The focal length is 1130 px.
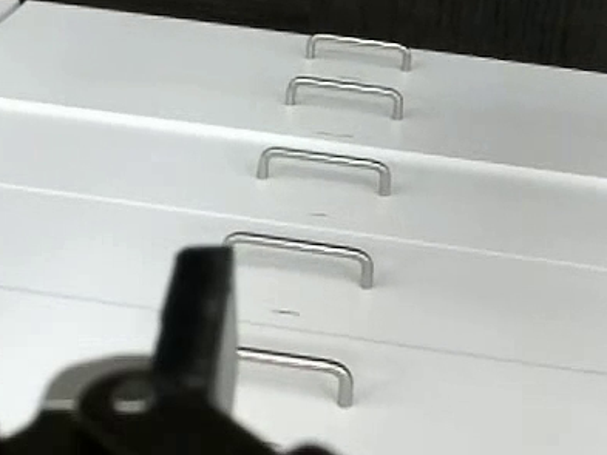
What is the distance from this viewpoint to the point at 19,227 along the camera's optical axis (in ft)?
2.774

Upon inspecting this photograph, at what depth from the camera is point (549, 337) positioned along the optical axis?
77.4 centimetres

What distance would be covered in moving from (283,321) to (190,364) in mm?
642

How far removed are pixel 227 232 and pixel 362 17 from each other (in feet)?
1.900

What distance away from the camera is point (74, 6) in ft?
4.264

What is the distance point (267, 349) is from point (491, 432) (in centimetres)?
14.4

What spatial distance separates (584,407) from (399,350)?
0.122 m

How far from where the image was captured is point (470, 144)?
41.06 inches

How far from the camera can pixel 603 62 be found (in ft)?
4.430

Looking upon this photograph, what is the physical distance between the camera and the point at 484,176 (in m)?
0.992

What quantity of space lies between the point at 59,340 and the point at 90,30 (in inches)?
23.00

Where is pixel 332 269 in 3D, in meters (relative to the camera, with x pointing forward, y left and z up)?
(0.831, -0.022, -0.030)

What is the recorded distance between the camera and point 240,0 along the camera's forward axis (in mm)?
1380

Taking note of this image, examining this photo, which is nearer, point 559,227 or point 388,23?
point 559,227

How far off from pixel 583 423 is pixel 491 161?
368mm

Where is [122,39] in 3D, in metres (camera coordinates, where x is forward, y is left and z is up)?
(1.217, 0.194, 0.204)

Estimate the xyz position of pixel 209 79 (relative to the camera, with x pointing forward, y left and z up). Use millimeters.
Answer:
(1128, 94, 149)

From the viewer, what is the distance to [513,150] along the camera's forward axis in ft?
3.405

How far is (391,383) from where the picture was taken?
712 millimetres
